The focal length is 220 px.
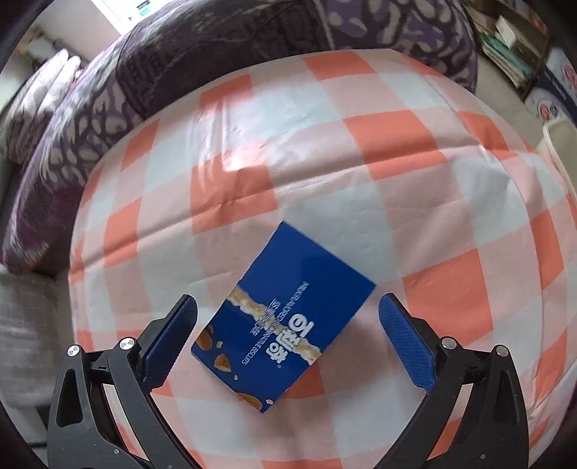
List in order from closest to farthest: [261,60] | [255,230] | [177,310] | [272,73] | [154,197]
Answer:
[177,310], [255,230], [154,197], [272,73], [261,60]

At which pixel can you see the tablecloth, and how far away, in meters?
(324, 151), 0.130 meters

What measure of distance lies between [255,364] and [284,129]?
0.147 meters

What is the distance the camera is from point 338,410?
9.8 cm

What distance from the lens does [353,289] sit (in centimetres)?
9.5

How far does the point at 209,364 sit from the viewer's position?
4.06 inches

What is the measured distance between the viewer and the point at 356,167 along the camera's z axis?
4.82 inches

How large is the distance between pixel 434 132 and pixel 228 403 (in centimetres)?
23.3

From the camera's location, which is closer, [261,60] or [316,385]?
[316,385]

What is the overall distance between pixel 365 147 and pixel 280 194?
0.062 metres

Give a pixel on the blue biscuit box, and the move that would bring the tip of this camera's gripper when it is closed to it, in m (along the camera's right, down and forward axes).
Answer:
[285,317], offset (-0.003, 0.002, -0.030)

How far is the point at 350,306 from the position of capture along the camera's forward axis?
93 mm

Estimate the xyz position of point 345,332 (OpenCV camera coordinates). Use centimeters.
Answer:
(3.1, 5.3, 11.1)

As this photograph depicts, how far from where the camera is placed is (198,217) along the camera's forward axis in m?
0.135

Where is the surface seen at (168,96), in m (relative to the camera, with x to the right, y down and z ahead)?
(-0.151, -0.175, 0.210)

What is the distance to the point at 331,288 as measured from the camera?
0.319ft

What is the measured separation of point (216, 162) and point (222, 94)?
0.093m

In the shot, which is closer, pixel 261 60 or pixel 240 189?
pixel 240 189

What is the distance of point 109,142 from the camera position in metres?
0.232
